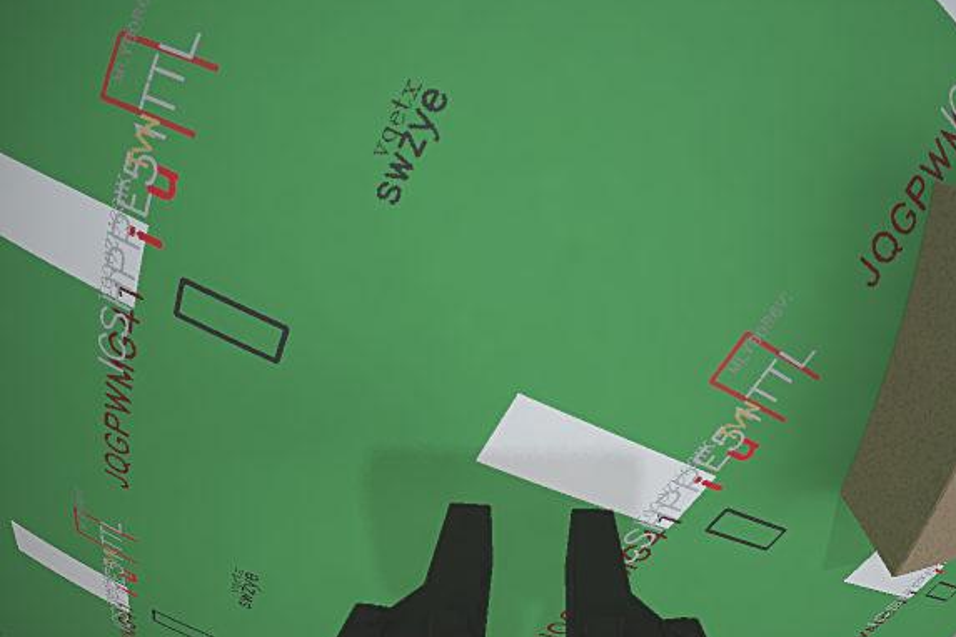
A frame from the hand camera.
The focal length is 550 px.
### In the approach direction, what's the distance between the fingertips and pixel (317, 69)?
Approx. 35 millimeters.

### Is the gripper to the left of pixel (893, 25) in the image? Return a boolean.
true

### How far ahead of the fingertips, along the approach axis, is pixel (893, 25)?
I'd say 48 millimeters.

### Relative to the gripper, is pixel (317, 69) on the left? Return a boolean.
true

